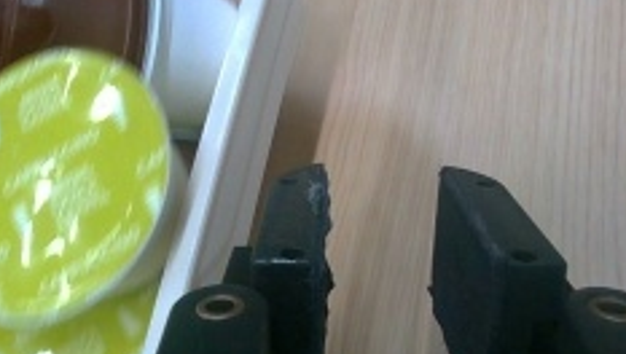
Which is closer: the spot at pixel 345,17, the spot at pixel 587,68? The spot at pixel 587,68
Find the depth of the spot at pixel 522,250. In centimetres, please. 7.4 centimeters
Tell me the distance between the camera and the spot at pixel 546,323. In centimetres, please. 7.2 centimeters
